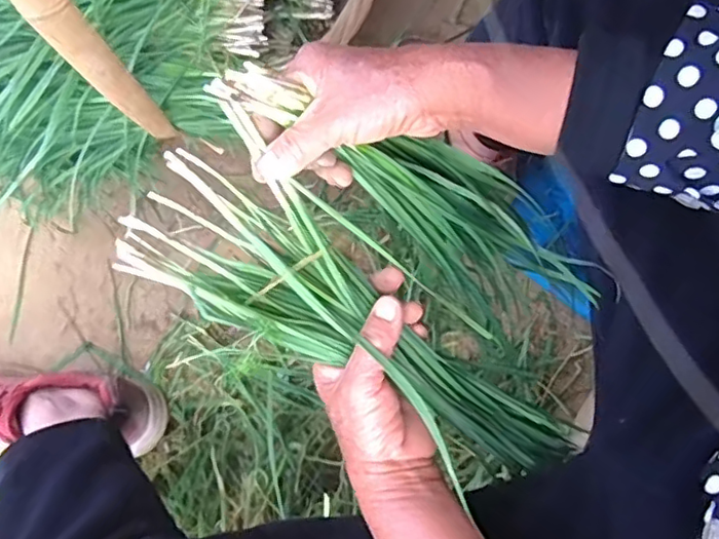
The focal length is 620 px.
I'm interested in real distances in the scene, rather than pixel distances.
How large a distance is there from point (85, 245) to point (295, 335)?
0.546m

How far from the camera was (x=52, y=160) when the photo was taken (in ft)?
2.211

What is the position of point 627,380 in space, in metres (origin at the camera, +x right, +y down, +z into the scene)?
(0.184, 0.076, 0.424)

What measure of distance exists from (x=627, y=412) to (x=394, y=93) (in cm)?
26.3

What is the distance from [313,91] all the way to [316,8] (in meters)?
0.422

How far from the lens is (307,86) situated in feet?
1.154

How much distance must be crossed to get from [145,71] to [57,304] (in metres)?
0.348

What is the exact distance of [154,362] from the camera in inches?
30.22

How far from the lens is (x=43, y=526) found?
445 mm

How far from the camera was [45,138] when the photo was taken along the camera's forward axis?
1.933 feet

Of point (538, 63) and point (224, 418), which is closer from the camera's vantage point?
point (538, 63)

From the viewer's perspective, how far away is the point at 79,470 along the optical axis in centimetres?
50.5

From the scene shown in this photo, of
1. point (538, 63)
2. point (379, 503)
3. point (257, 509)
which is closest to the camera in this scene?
point (538, 63)

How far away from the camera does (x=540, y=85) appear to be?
32.9cm

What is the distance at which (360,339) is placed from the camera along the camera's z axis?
37.9 centimetres

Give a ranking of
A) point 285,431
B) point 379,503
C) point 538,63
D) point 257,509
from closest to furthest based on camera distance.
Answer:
point 538,63 < point 379,503 < point 257,509 < point 285,431

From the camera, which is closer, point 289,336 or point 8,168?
point 289,336

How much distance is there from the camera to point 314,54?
1.150ft

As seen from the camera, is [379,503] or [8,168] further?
[8,168]

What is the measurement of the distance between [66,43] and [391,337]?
29.0 cm

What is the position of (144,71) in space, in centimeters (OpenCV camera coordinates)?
(-22.1, -20.3, 63.6)

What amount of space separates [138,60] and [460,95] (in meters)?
0.426

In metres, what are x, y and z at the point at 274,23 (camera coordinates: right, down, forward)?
(-0.100, -0.291, 0.731)
